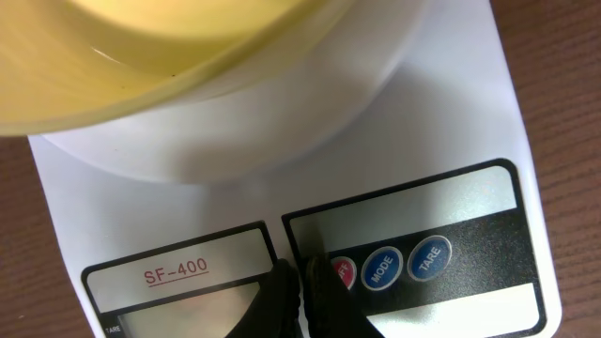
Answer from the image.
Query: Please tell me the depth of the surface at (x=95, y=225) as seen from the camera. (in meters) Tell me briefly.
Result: Approximately 0.100 m.
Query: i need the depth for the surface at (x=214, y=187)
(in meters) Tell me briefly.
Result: It's about 0.094 m away.
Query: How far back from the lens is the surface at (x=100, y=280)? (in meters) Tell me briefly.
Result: The depth is 0.102 m.
